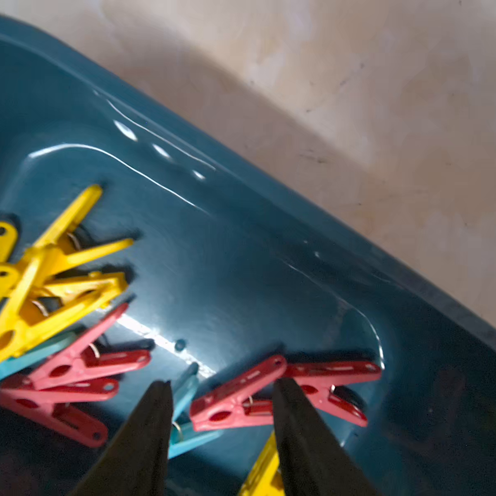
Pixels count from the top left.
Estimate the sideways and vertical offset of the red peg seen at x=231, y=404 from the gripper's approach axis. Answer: right 0.6 centimeters, then down 4.3 centimeters
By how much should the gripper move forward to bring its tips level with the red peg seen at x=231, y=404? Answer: 3.0 centimeters
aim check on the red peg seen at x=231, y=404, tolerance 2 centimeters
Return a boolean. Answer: false
